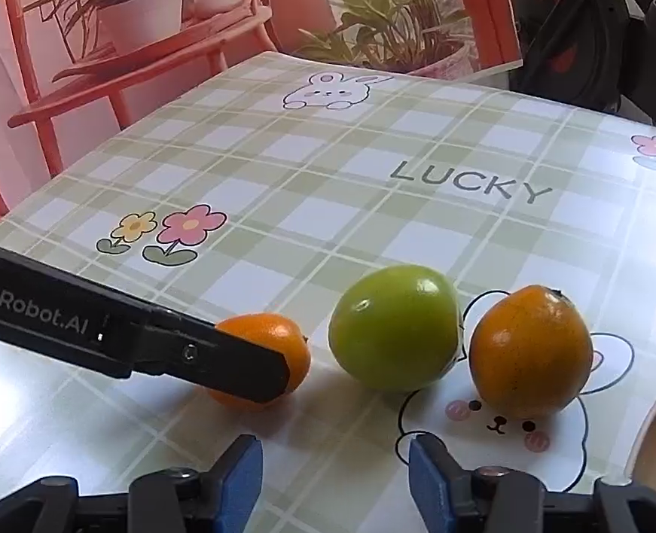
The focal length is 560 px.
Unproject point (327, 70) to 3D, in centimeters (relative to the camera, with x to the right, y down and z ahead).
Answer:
(-0.1, -18.0, 49.5)

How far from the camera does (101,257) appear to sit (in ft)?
1.022

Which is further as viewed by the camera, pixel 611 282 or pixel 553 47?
pixel 553 47

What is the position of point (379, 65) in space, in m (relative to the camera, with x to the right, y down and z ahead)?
(0.094, -0.375, 0.995)

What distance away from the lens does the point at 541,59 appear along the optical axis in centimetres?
108.8

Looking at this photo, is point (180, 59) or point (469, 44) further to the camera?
point (469, 44)

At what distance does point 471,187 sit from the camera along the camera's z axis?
30.3 cm

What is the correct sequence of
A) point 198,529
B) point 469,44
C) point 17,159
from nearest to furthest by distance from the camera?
point 198,529
point 17,159
point 469,44

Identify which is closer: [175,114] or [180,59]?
[175,114]

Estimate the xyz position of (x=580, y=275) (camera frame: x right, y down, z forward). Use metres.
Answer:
(0.114, 0.002, 0.237)

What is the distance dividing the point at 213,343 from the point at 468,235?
158 mm

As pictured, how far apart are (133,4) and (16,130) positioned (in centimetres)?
25.5

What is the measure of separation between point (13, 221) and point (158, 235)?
15.1 cm

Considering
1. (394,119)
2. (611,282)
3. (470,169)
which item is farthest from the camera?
(394,119)

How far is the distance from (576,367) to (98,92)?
80.9cm

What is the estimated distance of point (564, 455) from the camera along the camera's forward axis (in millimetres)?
172

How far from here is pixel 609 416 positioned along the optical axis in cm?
17.9

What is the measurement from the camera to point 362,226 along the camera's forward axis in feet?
0.955

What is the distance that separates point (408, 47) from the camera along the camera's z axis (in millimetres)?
1005

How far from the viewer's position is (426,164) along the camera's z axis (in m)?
0.328

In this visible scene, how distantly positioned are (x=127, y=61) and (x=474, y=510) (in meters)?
0.850

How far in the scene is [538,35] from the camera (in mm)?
1061

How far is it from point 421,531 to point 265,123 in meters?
0.324
